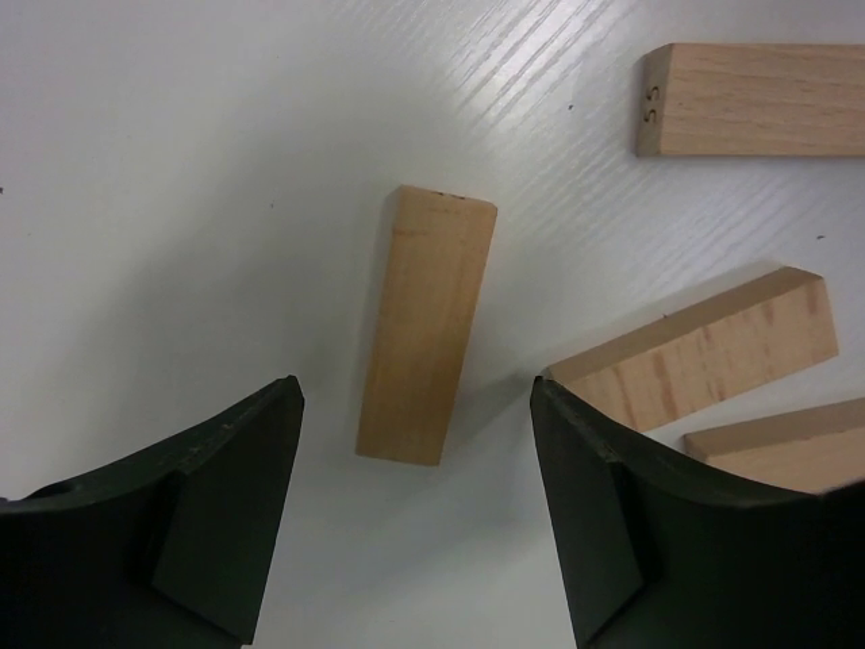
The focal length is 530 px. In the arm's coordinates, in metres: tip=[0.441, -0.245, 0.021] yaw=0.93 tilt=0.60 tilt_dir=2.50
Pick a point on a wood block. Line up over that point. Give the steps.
Wood block: at (764, 330)
Where the gripper would land: (413, 390)
Gap right in the picture ≈ 0.095 m
Gap up in the picture ≈ 0.017 m
Picture right, in the arm's axes = (cos(yaw), sin(yaw)) = (cos(0.93), sin(0.93)) = (0.598, 0.802)
Picture up, in the arm's axes = (-sin(yaw), cos(yaw)) = (-0.802, 0.598)
Move = gap right * picture right + gap up * picture up = 0.095 * (0.598, 0.802) + 0.017 * (-0.802, 0.598) = (0.043, 0.086) m
New position = tip + move = (0.441, -0.245) + (0.043, 0.086) = (0.484, -0.159) m
Length of the move = sqrt(0.043^2 + 0.086^2) = 0.096 m
Lined up before moving (within 0.02 m)? 0.096 >= 0.02, so no
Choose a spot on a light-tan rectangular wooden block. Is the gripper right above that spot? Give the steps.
Light-tan rectangular wooden block: at (808, 452)
Where the gripper would land: (413, 390)
Gap right in the picture ≈ 0.117 m
Gap up in the picture ≈ -0.021 m
Picture right, in the arm's axes = (cos(yaw), sin(yaw)) = (cos(0.93), sin(0.93)) = (0.598, 0.802)
Picture up, in the arm's axes = (-sin(yaw), cos(yaw)) = (-0.802, 0.598)
Move = gap right * picture right + gap up * picture up = 0.117 * (0.598, 0.802) + (-0.021) * (-0.802, 0.598) = (0.087, 0.081) m
New position = tip + move = (0.441, -0.245) + (0.087, 0.081) = (0.528, -0.164) m
Length of the move = sqrt(0.087^2 + 0.081^2) = 0.119 m
Lined up (within 0.02 m)? 0.119 >= 0.02, so no
